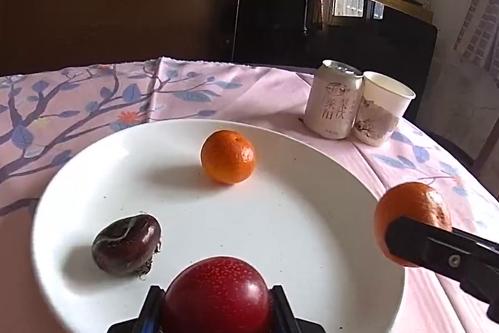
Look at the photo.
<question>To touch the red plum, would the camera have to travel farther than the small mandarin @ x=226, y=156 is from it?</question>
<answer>no</answer>
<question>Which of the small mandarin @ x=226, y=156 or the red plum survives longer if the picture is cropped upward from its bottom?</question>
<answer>the small mandarin</answer>
